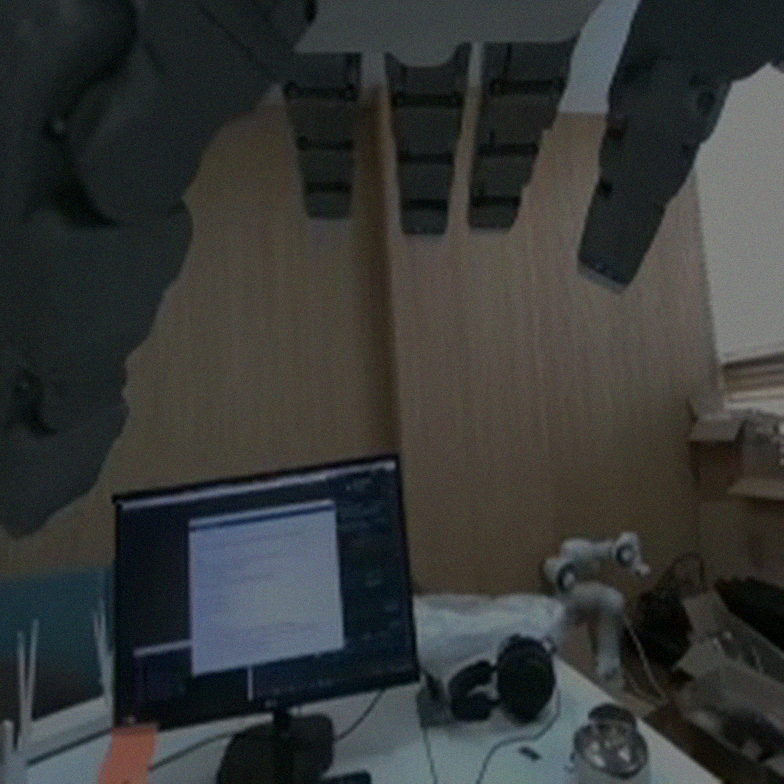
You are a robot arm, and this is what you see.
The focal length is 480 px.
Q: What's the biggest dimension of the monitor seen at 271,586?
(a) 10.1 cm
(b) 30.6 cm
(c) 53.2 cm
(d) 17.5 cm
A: (c) 53.2 cm
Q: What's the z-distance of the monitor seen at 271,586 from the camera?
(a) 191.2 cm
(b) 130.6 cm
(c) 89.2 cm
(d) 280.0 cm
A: (c) 89.2 cm
